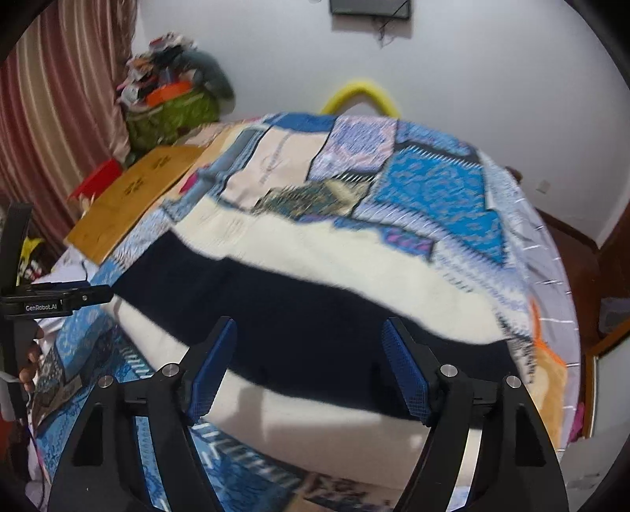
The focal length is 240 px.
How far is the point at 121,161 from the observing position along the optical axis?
1.218 m

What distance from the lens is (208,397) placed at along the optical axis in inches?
2.86

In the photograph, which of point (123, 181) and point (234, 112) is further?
point (234, 112)

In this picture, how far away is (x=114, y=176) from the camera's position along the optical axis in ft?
2.570

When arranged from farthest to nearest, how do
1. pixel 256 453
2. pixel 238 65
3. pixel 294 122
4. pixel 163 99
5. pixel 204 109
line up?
1. pixel 204 109
2. pixel 238 65
3. pixel 163 99
4. pixel 294 122
5. pixel 256 453

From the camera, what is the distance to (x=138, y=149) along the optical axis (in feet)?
4.373

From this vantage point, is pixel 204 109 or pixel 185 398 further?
pixel 204 109

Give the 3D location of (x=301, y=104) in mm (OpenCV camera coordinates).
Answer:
(-38, -960, 1267)

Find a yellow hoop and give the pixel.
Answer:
(362,95)

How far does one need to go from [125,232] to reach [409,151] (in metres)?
0.712

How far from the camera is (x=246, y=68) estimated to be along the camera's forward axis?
1.143 meters

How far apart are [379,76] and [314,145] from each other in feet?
2.954

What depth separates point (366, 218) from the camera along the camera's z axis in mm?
336

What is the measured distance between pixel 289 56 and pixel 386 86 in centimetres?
57.7

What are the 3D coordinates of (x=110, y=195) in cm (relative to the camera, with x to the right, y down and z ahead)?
(-66.6, -22.3, 59.7)

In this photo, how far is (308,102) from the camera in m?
1.240

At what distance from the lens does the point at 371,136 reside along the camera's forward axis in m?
0.523

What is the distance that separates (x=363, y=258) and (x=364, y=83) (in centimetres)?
128.0
